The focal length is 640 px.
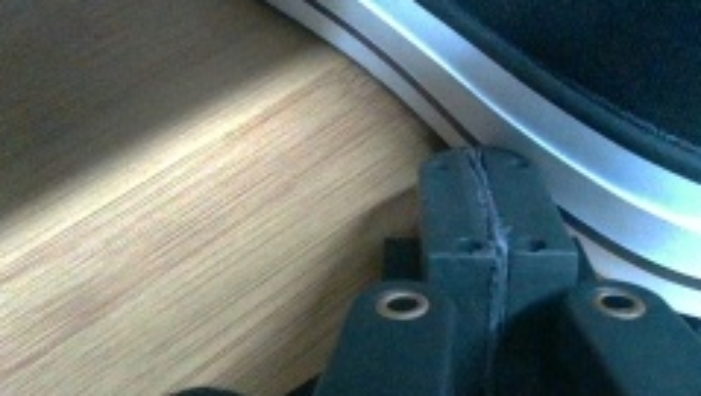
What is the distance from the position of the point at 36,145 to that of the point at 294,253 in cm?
6.0

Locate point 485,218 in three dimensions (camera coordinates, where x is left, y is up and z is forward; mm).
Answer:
(-18, -3, 84)

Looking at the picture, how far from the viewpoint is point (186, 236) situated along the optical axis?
121 millimetres

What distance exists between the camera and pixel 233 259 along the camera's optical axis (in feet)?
0.383

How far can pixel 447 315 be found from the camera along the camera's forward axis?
0.070m

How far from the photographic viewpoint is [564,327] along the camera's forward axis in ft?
0.231

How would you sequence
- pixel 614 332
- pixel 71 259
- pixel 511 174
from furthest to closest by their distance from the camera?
pixel 71 259 > pixel 511 174 > pixel 614 332

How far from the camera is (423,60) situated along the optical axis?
126mm

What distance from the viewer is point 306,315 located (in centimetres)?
11.0

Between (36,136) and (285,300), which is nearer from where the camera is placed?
(285,300)

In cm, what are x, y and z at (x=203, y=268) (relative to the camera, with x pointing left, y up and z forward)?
(2.6, -1.2, 11.6)

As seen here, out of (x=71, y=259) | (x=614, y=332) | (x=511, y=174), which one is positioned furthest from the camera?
(x=71, y=259)

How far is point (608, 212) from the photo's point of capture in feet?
0.314

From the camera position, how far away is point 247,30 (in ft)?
0.493

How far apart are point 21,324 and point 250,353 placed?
4.0 cm

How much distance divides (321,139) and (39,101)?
6.2cm

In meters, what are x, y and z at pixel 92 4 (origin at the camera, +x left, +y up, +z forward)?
(0.061, 0.047, 0.158)

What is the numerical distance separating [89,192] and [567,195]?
8.9cm

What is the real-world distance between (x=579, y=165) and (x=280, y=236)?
0.180 feet

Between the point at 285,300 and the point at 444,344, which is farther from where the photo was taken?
the point at 285,300

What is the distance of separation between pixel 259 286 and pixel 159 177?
0.032m

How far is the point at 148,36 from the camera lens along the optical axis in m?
0.151

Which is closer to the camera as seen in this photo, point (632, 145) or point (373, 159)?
point (632, 145)
